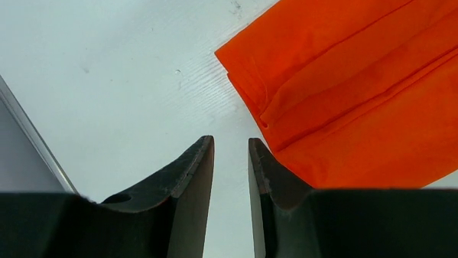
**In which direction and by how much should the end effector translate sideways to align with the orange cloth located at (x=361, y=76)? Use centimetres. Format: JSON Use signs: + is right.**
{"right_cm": 12.2}

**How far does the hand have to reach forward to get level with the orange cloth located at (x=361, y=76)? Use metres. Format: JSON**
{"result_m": 0.131}

